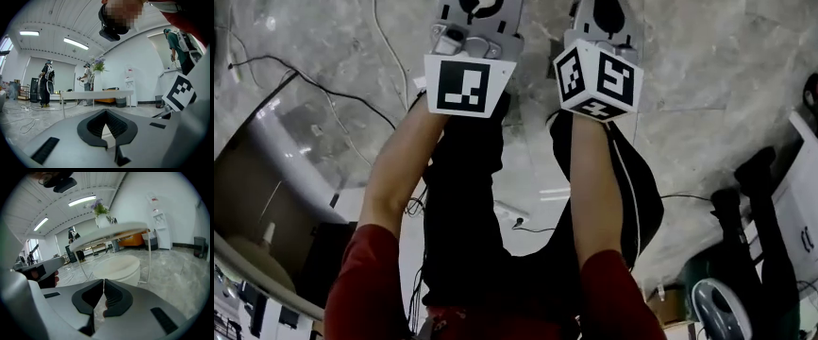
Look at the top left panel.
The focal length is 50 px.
> From where the camera sits, does the spot at pixel (69, 52) lie nearer than the spot at pixel (82, 56)? (Y/N)
Y
> What's the z-distance of the spot at pixel (65, 61) from the camera, in feet? Tell me briefly.
8.3 feet from the camera.
> Camera-to-spot at pixel (116, 105) range, in feet? Tell me briefly.
4.6 feet or so.
> How far off is the spot at pixel (134, 51) from whoever took this picture, in feet? Tell me briefly.
Close to 5.1 feet.
> The spot at pixel (118, 70) further away than the spot at pixel (146, 73)? (Y/N)
Y
